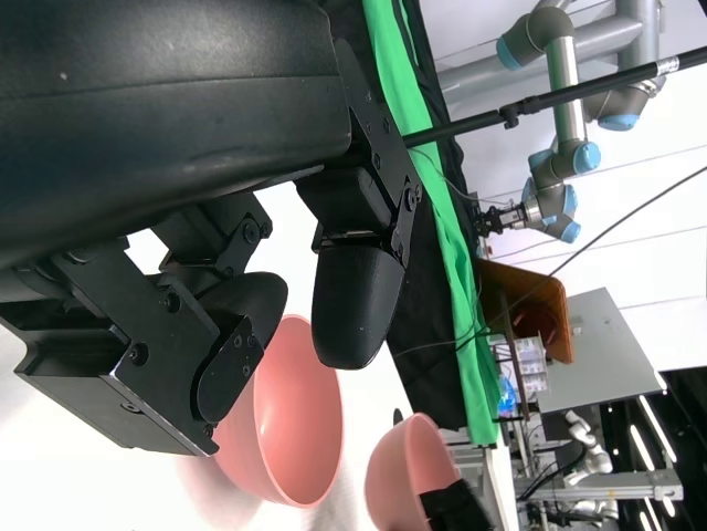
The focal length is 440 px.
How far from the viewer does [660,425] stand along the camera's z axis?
13.379 feet

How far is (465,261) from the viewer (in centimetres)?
101.9

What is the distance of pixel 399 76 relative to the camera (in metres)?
0.776

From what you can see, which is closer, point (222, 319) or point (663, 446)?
point (222, 319)

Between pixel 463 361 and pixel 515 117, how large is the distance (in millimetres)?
524

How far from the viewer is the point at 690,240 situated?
2.008m

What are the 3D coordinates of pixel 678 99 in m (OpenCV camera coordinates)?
(1.331, -0.695, 1.808)

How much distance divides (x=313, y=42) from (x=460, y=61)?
7.254 feet

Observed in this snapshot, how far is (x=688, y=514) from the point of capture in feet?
13.253

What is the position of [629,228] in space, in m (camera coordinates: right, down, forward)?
(1.262, -0.174, 2.037)

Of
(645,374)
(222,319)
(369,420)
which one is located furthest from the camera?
(645,374)

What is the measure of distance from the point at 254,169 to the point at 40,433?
0.564 feet

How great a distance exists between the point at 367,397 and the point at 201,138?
522 millimetres

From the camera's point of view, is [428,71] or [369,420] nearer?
[369,420]

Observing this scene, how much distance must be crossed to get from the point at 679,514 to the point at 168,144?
5520 millimetres

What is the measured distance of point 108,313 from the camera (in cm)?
7.3

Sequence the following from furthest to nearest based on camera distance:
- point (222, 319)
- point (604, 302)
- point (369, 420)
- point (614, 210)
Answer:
point (614, 210)
point (604, 302)
point (369, 420)
point (222, 319)

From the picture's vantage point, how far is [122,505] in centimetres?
20.4

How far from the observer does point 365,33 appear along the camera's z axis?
2.121 ft

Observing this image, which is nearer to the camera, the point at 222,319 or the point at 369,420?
the point at 222,319

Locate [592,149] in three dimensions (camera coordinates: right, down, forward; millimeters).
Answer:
(657, -326, 1227)

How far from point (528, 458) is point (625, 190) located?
86.74 inches

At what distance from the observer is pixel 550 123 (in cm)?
190.1
